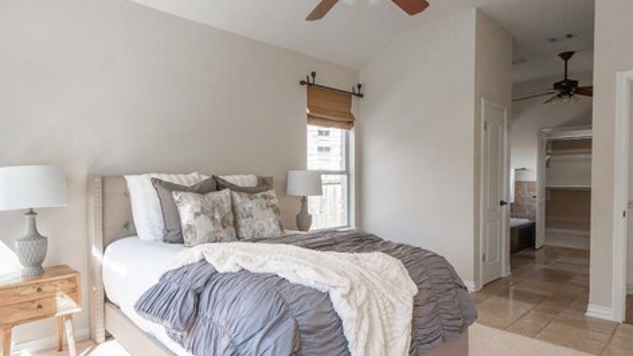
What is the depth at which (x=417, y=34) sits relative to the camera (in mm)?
4603

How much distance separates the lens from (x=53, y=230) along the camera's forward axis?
8.86 ft

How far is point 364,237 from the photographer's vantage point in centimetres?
261

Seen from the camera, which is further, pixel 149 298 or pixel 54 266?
pixel 54 266

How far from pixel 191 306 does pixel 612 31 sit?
3.96 metres

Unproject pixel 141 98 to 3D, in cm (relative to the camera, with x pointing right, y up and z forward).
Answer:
(-149, 67, 318)

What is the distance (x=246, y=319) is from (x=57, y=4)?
279 cm

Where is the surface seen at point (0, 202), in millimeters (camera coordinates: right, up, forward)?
(-1912, -147, 2183)

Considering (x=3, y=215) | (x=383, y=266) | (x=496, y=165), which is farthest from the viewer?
(x=496, y=165)

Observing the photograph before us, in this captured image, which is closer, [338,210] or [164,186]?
[164,186]

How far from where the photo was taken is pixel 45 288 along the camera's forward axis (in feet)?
7.42

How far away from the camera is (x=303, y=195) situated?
4.11 m

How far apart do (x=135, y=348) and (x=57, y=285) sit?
2.19 ft

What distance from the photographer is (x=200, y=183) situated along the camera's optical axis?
117 inches

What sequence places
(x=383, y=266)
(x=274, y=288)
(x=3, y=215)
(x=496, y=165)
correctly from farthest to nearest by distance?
1. (x=496, y=165)
2. (x=3, y=215)
3. (x=383, y=266)
4. (x=274, y=288)

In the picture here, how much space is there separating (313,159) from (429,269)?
2.82 meters

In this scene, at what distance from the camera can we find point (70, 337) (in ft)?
7.67

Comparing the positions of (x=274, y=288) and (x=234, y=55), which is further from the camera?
(x=234, y=55)

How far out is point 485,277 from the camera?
4408 mm

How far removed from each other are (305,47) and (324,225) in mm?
2172

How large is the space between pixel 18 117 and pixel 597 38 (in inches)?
184

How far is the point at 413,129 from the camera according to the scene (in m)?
4.66

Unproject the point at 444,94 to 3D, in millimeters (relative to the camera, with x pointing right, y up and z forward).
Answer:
(1414, 922, 4386)
